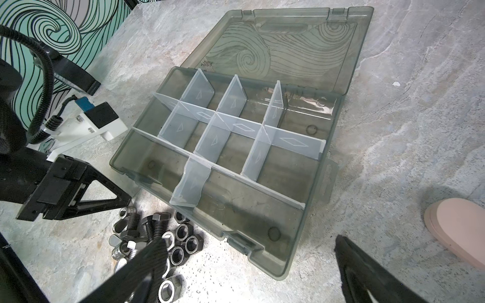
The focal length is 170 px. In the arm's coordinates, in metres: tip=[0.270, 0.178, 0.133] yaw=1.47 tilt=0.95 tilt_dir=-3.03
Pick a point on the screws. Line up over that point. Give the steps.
Screws: pixel (157, 225)
Going straight down, the gripper lands at: (276, 241)
Offset right in the image ≈ -0.166 m
Offset up in the image ≈ 0.018 m
Image right, in the arm's axes = (cos(yaw), sin(yaw)) = (cos(1.47), sin(1.47)) = (0.101, 0.995)
Image up, in the arm's axes = (-sin(yaw), cos(yaw)) = (-0.995, 0.101)
Move = offset right × image right + offset up × image up = -0.166 × (0.101, 0.995) + 0.018 × (-0.995, 0.101) = (-0.035, -0.163) m
New position = tip + move = (0.270, 0.178) + (-0.035, -0.163) = (0.235, 0.015) m
Length of the move = √((-0.035)² + (-0.163)²) = 0.167 m
Lined up before the move (within 0.02 m)? 0.167 ≥ 0.02, so no
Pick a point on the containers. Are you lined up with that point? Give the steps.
Containers: pixel (223, 141)
Going straight down, the gripper lands at: (276, 241)
Offset right in the image ≈ -0.071 m
Offset up in the image ≈ 0.130 m
Image right, in the arm's axes = (cos(yaw), sin(yaw)) = (cos(1.47), sin(1.47)) = (0.101, 0.995)
Image up, in the arm's axes = (-sin(yaw), cos(yaw)) = (-0.995, 0.101)
Move = offset right × image right + offset up × image up = -0.071 × (0.101, 0.995) + 0.130 × (-0.995, 0.101) = (-0.137, -0.058) m
New position = tip + move = (0.270, 0.178) + (-0.137, -0.058) = (0.133, 0.120) m
Length of the move = √((-0.137)² + (-0.058)²) = 0.149 m
Lined up (within 0.02 m)? 0.149 ≥ 0.02, so no
